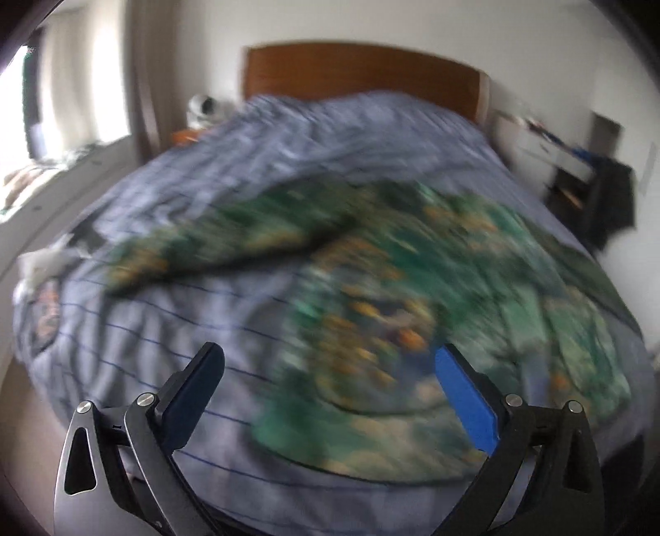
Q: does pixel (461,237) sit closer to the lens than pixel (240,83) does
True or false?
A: true
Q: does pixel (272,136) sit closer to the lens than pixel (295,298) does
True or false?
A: false
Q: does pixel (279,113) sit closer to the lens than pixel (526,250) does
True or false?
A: false
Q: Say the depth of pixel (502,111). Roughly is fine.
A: 1.40 meters
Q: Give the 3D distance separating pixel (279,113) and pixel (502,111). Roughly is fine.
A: 1.75 meters
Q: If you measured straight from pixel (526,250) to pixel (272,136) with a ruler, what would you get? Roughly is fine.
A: 1.00 meters
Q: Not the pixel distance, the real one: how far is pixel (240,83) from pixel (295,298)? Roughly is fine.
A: 1.93 meters
